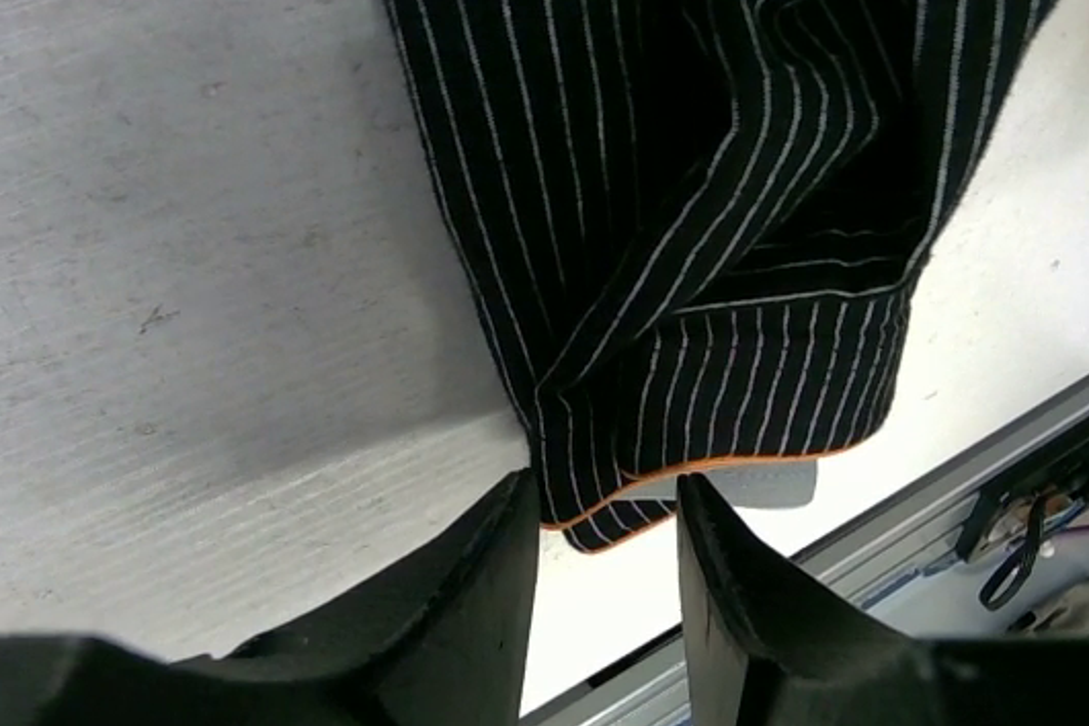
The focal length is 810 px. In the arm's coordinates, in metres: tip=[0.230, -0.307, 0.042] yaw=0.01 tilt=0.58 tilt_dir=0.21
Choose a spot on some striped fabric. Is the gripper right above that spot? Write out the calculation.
Striped fabric: pixel (708, 107)
Spot straight below the gripper: (600, 472)
Error right in the picture ≈ 0.022 m
Error up in the picture ≈ 0.065 m
Picture right, in the arm's axes = (cos(yaw), sin(yaw)) = (cos(0.01), sin(0.01)) = (1.000, 0.010)
Picture up, in the arm's axes = (-sin(yaw), cos(yaw)) = (-0.010, 1.000)
Move = error right × picture right + error up × picture up = 0.022 × (1.000, 0.010) + 0.065 × (-0.010, 1.000) = (0.021, 0.065) m
Target = tip + move = (0.230, -0.307) + (0.021, 0.065) = (0.251, -0.242) m
Distance to move = √(0.021² + 0.065²) = 0.068 m
Lined up (within 0.02 m)? 0.068 ≥ 0.02, so no
